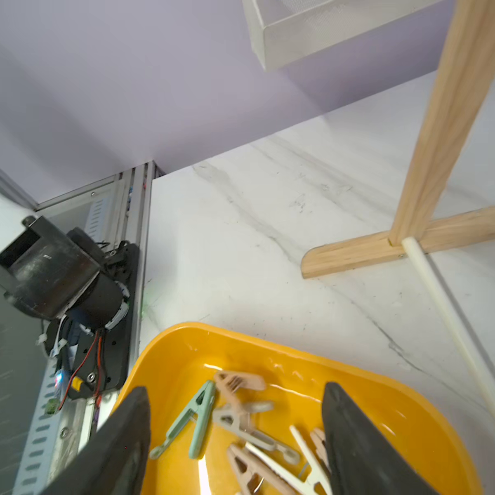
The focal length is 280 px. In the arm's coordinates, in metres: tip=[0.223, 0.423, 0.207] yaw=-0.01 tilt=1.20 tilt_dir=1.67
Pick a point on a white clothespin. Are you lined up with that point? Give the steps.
White clothespin: at (318, 478)
Going straight down, the gripper lands at: (290, 461)
Error right in the image ≈ 0.020 m
Error up in the image ≈ -0.010 m
Image right, in the arm's axes = (cos(yaw), sin(yaw)) = (cos(-0.01), sin(-0.01)) = (1.000, -0.010)
Image up, in the arm's axes = (-sin(yaw), cos(yaw)) = (0.010, 1.000)
Move = error right × image right + error up × image up = 0.020 × (1.000, -0.010) + (-0.010) × (0.010, 1.000) = (0.020, -0.010) m
New position = tip + move = (0.223, 0.423) + (0.020, -0.010) = (0.243, 0.413) m
Distance to move = √(0.020² + (-0.010)²) = 0.022 m
Lined up (within 0.02 m)? 0.022 ≥ 0.02, so no
